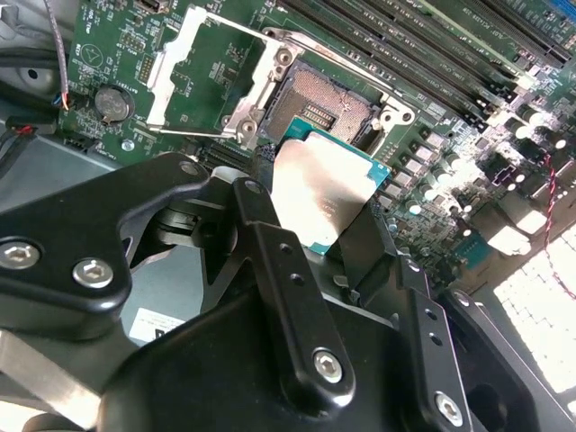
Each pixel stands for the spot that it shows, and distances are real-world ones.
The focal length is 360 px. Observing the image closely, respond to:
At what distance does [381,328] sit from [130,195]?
0.228ft

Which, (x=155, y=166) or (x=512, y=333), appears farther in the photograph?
(x=512, y=333)

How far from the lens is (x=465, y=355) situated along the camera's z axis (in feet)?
0.338

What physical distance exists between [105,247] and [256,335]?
0.110 ft

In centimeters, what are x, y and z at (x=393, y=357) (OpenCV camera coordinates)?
(2.5, 3.3, 8.2)

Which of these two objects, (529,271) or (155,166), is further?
(529,271)

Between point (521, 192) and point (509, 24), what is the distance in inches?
4.28

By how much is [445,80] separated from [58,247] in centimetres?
20.8

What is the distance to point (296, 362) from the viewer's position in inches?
2.39

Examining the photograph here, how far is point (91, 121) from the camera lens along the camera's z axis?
22.4cm

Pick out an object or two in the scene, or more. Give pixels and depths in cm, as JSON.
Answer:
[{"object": "cpu cover", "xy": [211, 76], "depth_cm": 20.7}]

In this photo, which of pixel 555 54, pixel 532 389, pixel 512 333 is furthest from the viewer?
pixel 512 333

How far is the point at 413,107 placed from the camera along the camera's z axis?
0.214m

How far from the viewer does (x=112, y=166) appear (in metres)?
0.238

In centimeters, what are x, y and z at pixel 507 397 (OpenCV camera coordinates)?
(5.6, 4.6, 8.9)

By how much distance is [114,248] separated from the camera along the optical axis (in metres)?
0.069

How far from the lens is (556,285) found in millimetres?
211

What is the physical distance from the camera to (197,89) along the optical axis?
0.211 metres
